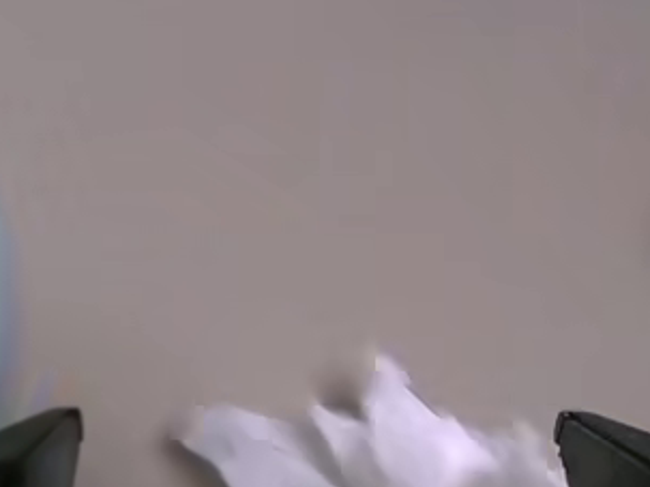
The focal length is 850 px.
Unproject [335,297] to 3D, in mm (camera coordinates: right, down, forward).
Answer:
(3, 15, 225)

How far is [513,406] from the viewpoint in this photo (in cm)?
21.9

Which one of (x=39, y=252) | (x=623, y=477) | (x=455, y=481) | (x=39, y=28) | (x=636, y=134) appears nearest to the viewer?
(x=623, y=477)

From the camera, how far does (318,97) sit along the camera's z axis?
27.2 cm

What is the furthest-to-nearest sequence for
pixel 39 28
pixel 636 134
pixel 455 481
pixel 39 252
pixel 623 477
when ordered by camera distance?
pixel 636 134
pixel 39 28
pixel 39 252
pixel 455 481
pixel 623 477

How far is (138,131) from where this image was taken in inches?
9.58

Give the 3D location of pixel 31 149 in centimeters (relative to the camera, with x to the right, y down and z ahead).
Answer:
(-8.1, -2.6, 22.9)

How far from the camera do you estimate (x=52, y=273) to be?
8.14 inches

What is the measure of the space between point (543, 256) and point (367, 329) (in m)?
0.065

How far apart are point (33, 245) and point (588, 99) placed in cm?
19.7

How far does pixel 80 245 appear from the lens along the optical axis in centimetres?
21.4

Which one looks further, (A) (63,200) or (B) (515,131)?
(B) (515,131)

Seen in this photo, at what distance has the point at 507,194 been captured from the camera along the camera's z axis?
10.53 inches

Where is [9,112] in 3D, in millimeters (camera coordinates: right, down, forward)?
(-89, -37, 235)

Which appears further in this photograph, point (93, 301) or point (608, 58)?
point (608, 58)

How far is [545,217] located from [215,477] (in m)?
0.135

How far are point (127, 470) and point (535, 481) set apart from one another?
0.295 feet

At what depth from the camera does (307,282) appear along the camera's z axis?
226 mm

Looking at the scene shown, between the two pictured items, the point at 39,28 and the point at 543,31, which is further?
the point at 543,31

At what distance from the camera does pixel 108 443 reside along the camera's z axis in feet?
0.601

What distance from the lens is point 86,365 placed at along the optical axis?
194 mm

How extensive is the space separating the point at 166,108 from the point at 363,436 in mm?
118

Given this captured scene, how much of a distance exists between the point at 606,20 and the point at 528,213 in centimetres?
11.5
